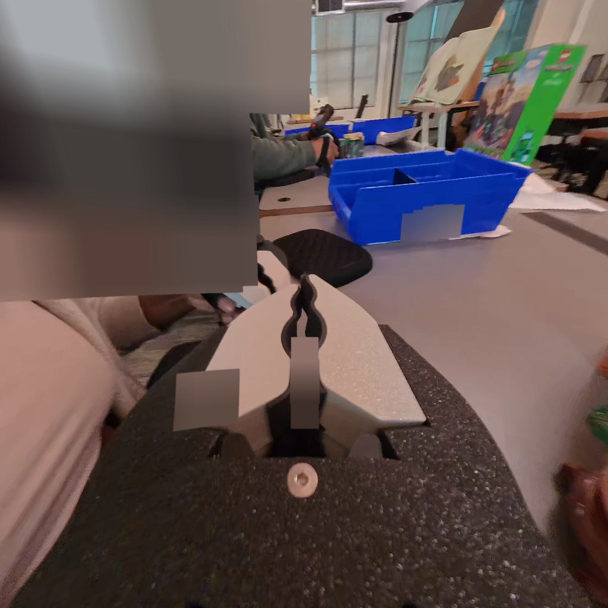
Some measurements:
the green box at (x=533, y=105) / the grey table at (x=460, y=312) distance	28 inches
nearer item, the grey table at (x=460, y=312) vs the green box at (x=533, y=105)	the grey table
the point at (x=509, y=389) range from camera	9 inches
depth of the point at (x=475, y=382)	9 inches
